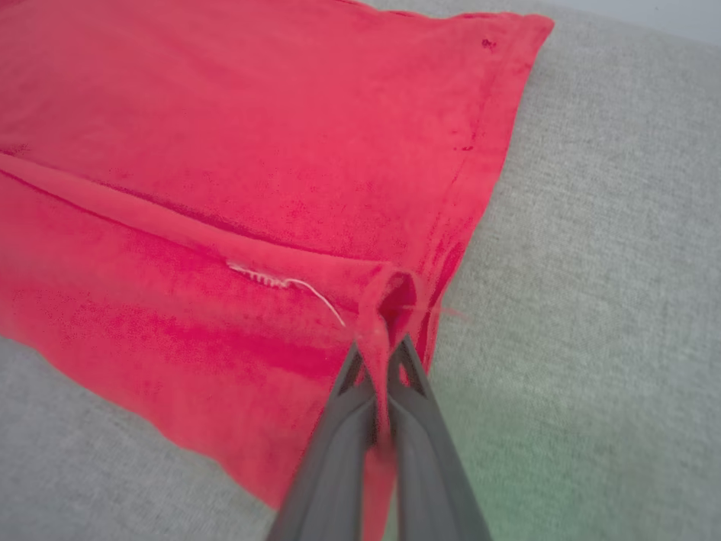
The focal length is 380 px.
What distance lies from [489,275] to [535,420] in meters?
0.056

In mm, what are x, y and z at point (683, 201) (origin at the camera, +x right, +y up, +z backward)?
(146, 31, -160)

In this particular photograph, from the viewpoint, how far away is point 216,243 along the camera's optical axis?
156mm

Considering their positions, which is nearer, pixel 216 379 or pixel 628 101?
pixel 216 379

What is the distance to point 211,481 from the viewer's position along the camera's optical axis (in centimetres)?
13.5

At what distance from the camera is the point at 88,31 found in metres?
0.227

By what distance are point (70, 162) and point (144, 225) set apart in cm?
6.5

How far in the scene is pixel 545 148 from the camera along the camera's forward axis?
0.577 ft

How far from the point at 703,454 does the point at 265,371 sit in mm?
159

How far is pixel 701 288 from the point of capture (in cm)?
14.4

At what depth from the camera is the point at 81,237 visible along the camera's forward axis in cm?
16.8

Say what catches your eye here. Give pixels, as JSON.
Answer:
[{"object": "loose white thread", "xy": [286, 282]}]

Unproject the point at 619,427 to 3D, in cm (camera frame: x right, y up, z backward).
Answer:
(9.2, -5.6, -12.8)

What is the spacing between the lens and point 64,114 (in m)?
0.202

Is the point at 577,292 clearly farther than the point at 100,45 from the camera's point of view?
No

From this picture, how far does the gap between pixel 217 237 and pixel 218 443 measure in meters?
0.079

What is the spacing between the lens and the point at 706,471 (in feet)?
0.395

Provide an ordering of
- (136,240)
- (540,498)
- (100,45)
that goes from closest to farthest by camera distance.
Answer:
1. (540,498)
2. (136,240)
3. (100,45)
